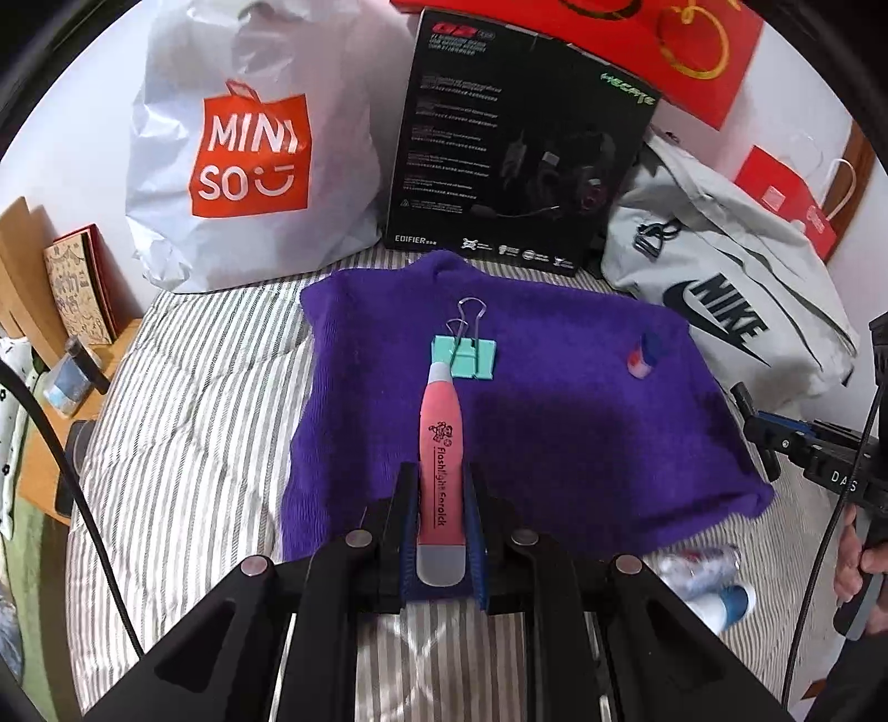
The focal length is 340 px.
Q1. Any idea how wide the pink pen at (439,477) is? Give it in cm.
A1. 1.5 cm

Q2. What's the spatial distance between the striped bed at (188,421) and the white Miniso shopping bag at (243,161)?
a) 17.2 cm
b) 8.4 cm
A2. a

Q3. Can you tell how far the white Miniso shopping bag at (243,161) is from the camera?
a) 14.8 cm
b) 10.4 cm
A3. a

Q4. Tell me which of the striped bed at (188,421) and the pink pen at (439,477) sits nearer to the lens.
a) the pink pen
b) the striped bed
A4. a

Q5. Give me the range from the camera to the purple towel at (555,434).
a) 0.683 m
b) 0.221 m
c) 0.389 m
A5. b

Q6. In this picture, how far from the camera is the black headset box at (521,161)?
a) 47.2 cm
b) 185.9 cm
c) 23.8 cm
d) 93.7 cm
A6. c

